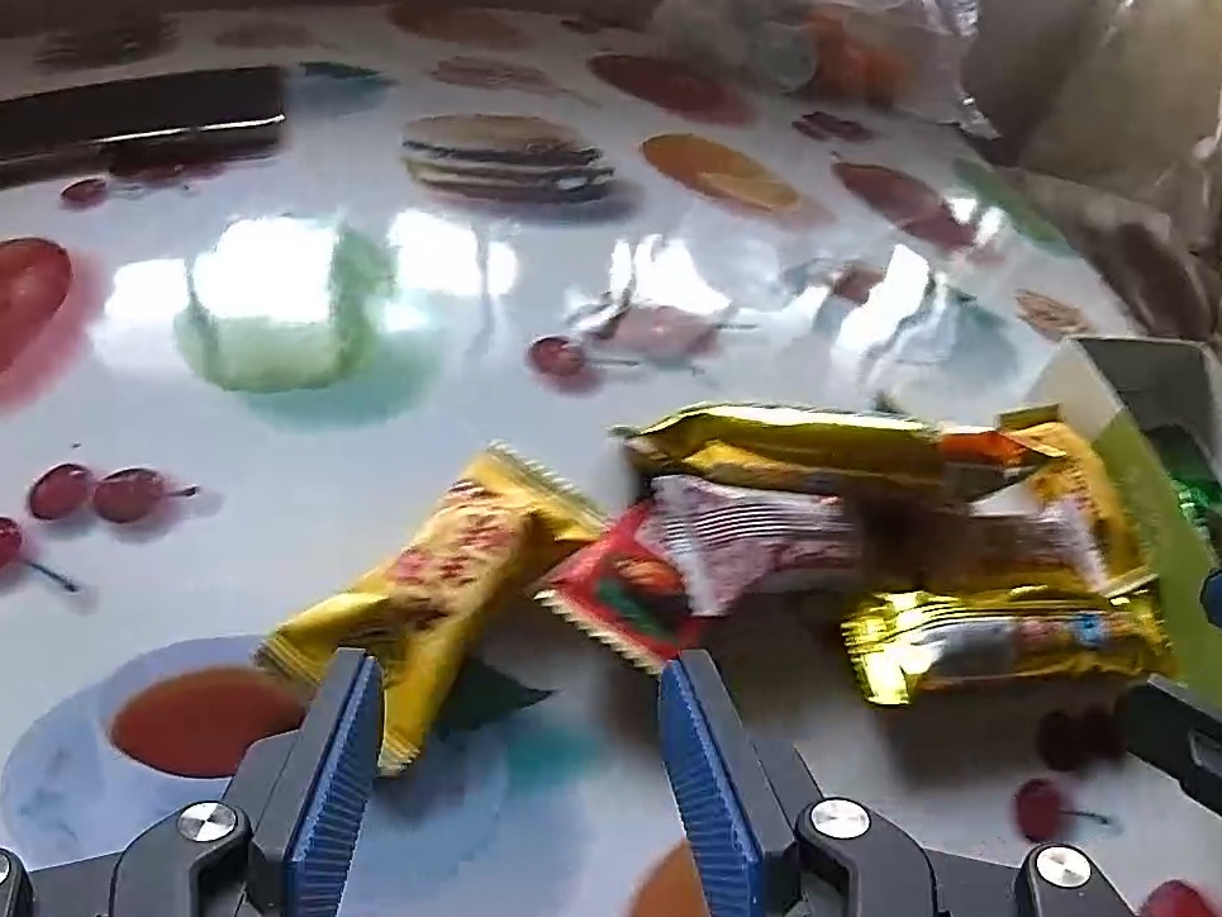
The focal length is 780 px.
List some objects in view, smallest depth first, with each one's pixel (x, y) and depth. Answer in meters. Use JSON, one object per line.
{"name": "yellow candy wrapper", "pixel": [902, 647], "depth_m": 0.169}
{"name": "red snack packet", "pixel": [623, 589], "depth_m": 0.170}
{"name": "yellow candy wrapper", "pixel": [504, 521], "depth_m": 0.173}
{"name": "yellow candy wrapper", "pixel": [790, 449], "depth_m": 0.190}
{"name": "yellow candy wrapper", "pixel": [1077, 473], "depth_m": 0.220}

